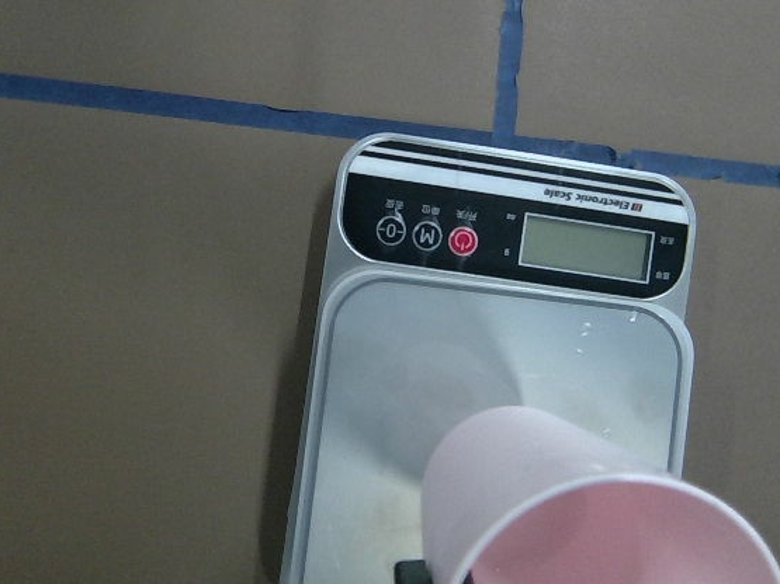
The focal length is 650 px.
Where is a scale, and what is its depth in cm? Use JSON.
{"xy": [496, 278], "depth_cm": 25.9}
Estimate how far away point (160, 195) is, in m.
0.273
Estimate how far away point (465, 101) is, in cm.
28.3
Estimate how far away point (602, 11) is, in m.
0.288
